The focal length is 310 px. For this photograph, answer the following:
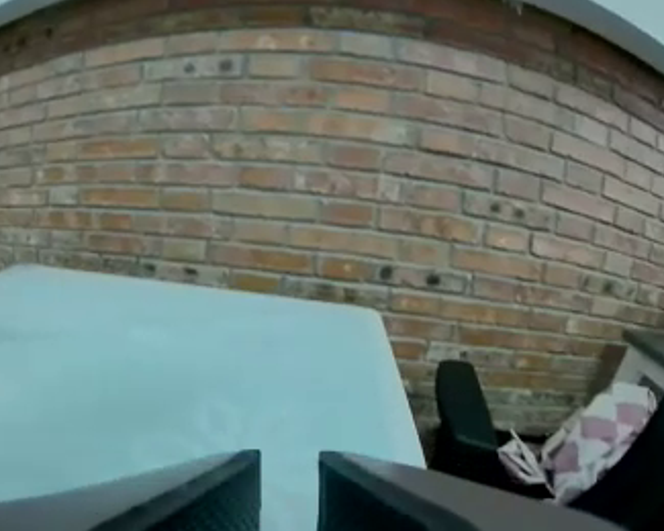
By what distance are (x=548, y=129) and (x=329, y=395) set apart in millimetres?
720

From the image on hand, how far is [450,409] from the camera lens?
456 millimetres

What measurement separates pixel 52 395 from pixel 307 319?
35.5 cm

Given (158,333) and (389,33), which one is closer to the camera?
(158,333)

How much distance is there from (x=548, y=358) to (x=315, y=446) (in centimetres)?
78.6

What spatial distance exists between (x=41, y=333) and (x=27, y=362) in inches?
2.92

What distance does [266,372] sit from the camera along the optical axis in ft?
1.062

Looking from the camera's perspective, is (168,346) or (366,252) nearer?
(168,346)

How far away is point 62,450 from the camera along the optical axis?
164 millimetres

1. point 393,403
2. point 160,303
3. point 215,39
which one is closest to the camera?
point 393,403

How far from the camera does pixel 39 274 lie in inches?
19.34

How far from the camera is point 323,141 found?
0.617 metres

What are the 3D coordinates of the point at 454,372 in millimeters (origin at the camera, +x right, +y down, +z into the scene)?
(239, 201, 558)

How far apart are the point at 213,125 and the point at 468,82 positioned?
54.0 cm

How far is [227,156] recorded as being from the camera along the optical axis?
620mm

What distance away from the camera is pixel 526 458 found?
53.5cm

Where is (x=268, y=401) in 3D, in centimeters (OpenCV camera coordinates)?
(-6.0, 13.3, 27.8)

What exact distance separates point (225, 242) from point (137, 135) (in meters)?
0.327

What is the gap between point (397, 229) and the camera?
2.158 feet

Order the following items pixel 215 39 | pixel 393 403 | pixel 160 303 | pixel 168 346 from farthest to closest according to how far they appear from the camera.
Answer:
pixel 215 39 > pixel 160 303 > pixel 168 346 > pixel 393 403

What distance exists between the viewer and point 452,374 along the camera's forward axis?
55.0 cm

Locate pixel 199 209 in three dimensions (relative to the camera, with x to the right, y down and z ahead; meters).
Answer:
(-0.292, -0.130, 0.644)
